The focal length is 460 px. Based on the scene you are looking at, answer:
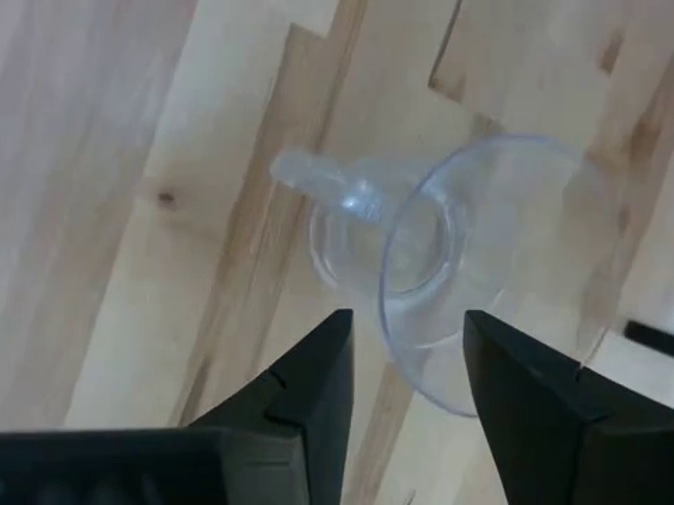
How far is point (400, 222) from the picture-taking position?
188 millimetres

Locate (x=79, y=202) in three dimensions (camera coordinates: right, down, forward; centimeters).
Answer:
(-8.3, -1.6, 15.6)

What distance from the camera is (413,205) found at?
18.9 centimetres

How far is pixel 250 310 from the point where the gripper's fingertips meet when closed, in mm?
88

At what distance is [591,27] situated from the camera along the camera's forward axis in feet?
0.647

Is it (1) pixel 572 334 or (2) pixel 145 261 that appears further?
(1) pixel 572 334

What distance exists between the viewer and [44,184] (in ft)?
0.500

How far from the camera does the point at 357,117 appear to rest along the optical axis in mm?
176

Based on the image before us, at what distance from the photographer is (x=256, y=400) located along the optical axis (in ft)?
0.212

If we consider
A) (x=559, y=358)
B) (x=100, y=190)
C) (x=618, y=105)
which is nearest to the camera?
(x=559, y=358)

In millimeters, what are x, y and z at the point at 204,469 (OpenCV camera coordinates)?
(-10, 17, 36)

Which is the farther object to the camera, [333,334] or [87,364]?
[87,364]

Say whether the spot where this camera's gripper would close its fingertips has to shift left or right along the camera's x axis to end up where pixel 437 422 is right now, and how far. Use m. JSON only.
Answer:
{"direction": "right", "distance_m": 0.027}

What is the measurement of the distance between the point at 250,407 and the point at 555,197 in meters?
0.191

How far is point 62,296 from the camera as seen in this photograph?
160 mm

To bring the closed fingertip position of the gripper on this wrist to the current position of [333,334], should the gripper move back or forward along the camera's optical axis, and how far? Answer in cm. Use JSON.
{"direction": "back", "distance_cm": 1.9}

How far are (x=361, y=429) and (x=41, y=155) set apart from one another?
158 mm

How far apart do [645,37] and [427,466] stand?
0.758ft

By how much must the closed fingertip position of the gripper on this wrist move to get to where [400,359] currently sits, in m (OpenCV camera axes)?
(0.008, 0.028, 0.088)

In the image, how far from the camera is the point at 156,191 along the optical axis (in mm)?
162

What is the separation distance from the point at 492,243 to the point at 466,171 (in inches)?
1.40

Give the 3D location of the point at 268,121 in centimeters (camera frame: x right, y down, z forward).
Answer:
(-2.4, -4.7, 16.7)

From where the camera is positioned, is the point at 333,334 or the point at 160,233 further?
the point at 160,233

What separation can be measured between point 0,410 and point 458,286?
0.174m

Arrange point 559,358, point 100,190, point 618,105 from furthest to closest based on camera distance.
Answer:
point 618,105, point 100,190, point 559,358

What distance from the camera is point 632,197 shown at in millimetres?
221

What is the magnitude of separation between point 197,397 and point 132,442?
0.153 m
